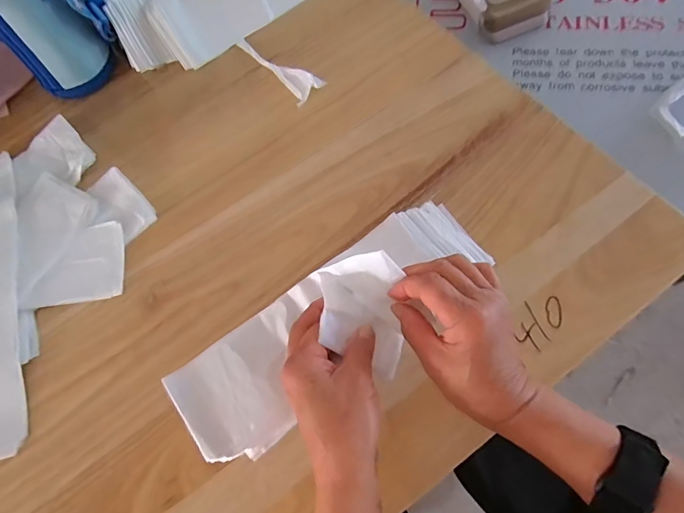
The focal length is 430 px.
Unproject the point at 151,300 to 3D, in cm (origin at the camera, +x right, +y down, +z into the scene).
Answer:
(-19.0, 4.4, 42.2)

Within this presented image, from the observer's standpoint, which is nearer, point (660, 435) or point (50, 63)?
point (50, 63)

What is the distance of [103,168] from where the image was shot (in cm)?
47.7

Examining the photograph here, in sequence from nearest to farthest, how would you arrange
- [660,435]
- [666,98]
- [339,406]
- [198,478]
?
[339,406]
[198,478]
[666,98]
[660,435]

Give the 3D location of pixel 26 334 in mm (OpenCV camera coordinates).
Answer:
(-309, 76, 410)

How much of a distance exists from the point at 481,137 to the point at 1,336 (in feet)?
1.723

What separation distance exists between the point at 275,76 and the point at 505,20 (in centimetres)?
30.2

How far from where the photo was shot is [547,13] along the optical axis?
1.894ft

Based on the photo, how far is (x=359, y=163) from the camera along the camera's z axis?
18.28 inches

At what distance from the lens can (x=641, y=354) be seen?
0.860 m

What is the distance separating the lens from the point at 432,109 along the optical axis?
1.570 feet

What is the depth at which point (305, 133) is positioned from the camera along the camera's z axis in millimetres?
480

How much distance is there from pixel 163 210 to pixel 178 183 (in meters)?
0.036

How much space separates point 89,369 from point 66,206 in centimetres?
18.0

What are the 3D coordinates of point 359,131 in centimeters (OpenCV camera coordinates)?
(1.9, -13.8, 47.6)

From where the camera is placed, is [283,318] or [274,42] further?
[274,42]

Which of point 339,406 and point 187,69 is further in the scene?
point 187,69

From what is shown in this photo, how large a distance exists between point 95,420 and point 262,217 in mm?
244

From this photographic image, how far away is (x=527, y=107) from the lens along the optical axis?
0.481m

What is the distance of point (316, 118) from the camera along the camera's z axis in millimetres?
487

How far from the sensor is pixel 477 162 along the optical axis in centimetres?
46.2

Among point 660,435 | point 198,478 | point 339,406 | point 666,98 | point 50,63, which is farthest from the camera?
point 660,435

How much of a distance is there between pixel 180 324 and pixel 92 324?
88 millimetres
